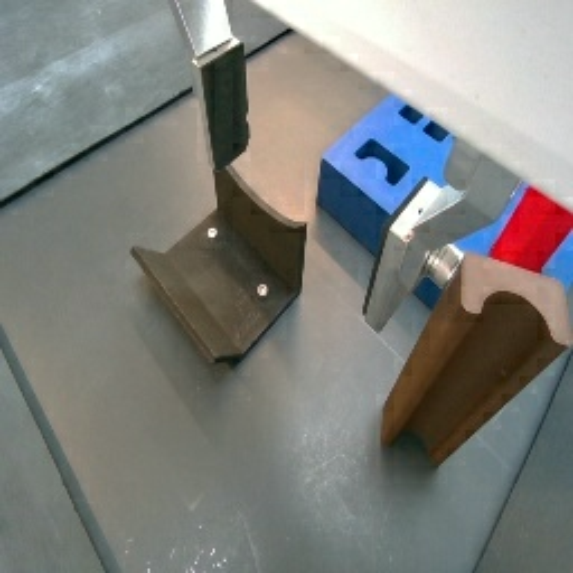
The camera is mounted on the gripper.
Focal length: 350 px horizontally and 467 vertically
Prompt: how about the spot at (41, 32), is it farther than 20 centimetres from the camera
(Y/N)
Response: Y

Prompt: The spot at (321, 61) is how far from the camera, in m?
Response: About 0.536 metres

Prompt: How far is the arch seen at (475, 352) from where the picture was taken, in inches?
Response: About 7.7 inches

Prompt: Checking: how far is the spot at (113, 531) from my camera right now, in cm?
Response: About 25.0 centimetres

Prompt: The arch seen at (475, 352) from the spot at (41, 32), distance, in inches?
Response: About 20.0 inches

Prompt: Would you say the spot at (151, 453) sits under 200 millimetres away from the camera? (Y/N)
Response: N

